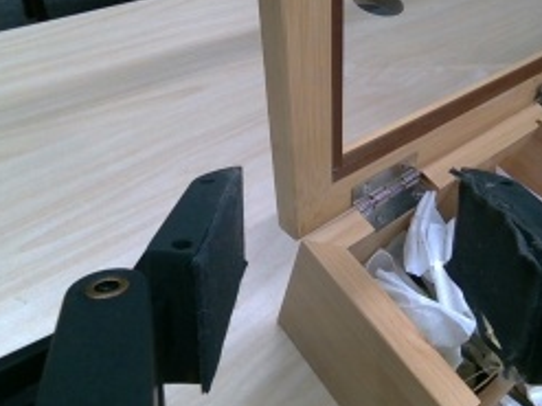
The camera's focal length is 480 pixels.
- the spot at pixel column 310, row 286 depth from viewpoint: 19 centimetres
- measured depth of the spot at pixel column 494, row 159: 22 centimetres
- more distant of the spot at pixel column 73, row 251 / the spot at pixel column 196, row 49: the spot at pixel column 196, row 49
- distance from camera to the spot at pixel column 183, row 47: 35 centimetres
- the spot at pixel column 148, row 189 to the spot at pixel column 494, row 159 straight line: 18 centimetres
